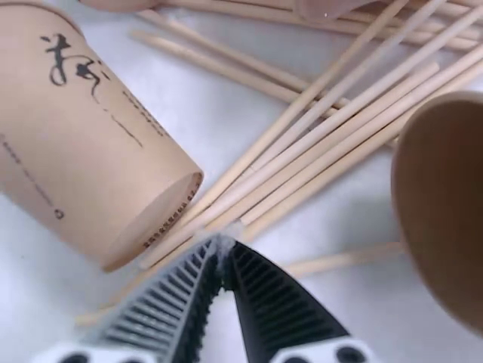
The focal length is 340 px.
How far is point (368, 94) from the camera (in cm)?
14.7
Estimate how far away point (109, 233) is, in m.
0.105
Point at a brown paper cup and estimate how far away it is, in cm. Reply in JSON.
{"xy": [438, 159], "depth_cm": 11.9}
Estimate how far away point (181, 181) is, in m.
0.120
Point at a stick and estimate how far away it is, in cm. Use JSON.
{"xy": [389, 131], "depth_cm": 14.3}
